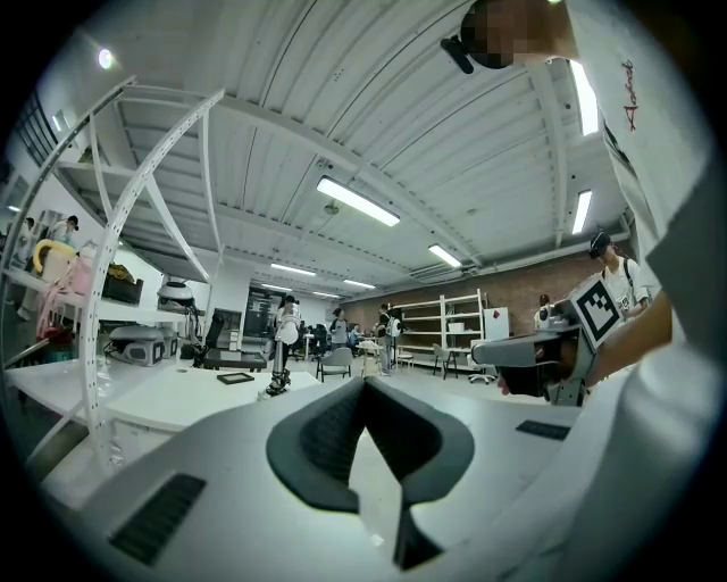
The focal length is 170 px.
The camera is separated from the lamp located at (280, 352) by 0.60 m.
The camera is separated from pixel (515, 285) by 3.38 m.
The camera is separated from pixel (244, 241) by 3.59 m.
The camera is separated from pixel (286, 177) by 1.95 m.
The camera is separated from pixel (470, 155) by 1.46 m.
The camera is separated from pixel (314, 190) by 2.21 m.
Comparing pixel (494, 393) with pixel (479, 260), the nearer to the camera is pixel (494, 393).
